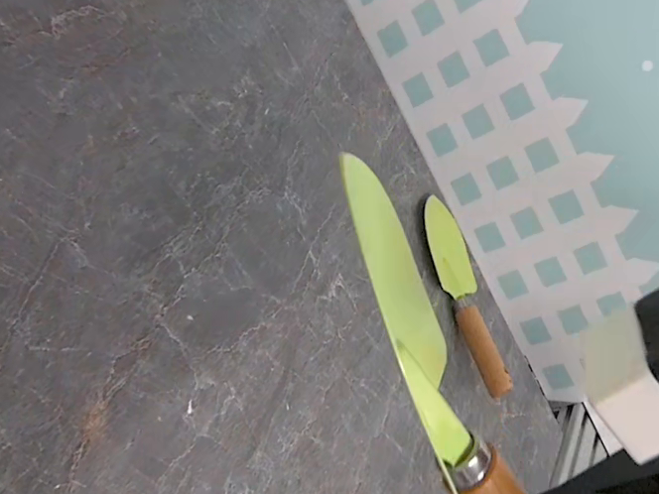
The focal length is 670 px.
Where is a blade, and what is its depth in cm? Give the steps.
Position in the image: (441, 229)
Edges: (431, 198), (464, 297)
Span in the image = sqrt((464 - 431)**2 + (297 - 198)**2) = 104 px
Physical span ~ 9.6 cm
Distance = focal length * physical span / span in the image = 670 * 9.6 / 104 = 61.8 cm
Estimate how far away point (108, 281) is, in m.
0.353
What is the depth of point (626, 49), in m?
0.652
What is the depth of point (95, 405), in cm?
32.5
